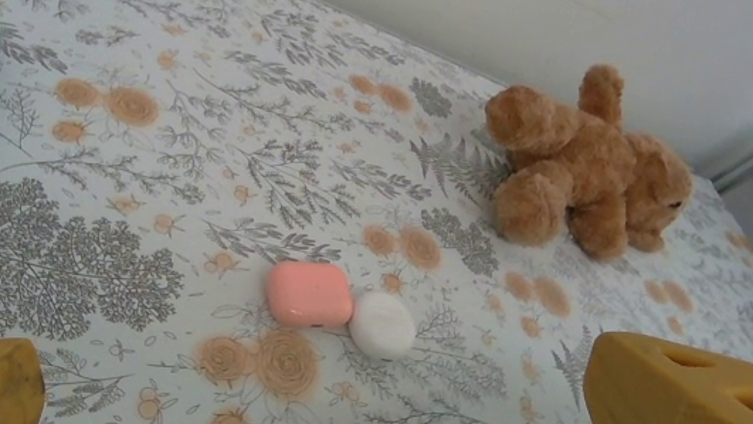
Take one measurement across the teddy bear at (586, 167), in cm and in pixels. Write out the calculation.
Physical size ≈ 15.9 cm
Edge pixels: (575, 108), (605, 260)
Size in the image = √((605 - 575)² + (260 - 108)²) = 155 px
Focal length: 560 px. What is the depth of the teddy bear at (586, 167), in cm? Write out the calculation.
Distance from the camera = focal length × physical size / size in the image = 560 × 15.9 / 155 = 57.4 cm
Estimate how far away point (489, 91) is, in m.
0.728
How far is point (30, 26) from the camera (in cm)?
43.4
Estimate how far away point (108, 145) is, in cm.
39.6
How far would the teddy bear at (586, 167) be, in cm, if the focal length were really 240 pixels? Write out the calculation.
Distance from the camera = focal length × physical size / size in the image = 240 × 15.9 / 155 = 24.6 cm
